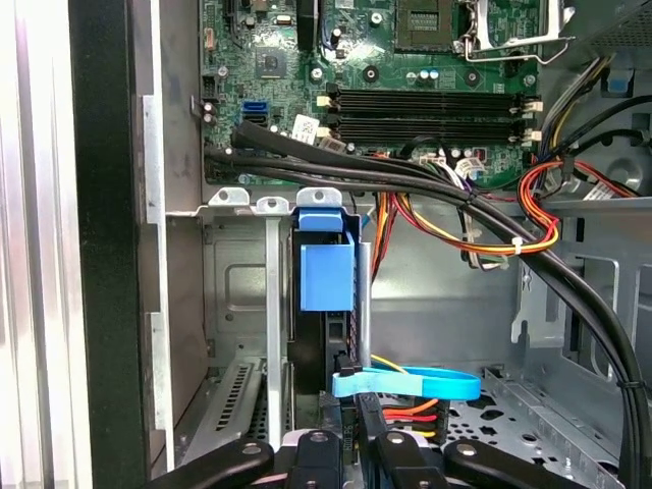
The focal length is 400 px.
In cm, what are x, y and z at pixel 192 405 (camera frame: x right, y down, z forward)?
(-8.7, 10.2, 25.9)

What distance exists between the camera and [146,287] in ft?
0.468

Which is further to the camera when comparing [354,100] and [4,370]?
[4,370]

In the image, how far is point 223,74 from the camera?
0.917ft

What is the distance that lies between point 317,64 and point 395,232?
13.8 cm

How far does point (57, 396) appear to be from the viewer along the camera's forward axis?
1.034 feet

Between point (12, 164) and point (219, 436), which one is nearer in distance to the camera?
point (219, 436)

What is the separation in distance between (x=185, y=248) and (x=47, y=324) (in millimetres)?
148

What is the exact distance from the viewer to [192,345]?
0.263 metres

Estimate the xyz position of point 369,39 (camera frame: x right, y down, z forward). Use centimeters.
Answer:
(3.1, -15.0, 28.7)

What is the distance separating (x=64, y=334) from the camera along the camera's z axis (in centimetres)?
31.1

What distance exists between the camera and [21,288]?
306 millimetres

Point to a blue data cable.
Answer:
[408,384]

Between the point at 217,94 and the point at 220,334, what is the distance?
177mm

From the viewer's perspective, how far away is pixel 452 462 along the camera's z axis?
0.337ft

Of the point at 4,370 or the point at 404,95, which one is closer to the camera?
the point at 404,95

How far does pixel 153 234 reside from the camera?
14.4 cm

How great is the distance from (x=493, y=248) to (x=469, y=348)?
0.139 metres
